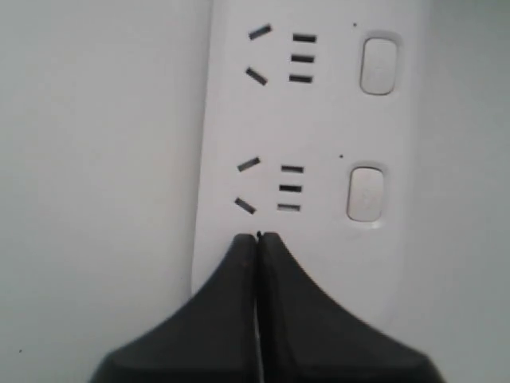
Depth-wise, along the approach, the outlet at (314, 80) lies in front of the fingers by 3 cm.
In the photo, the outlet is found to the right of the gripper.
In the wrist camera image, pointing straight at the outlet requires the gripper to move up.
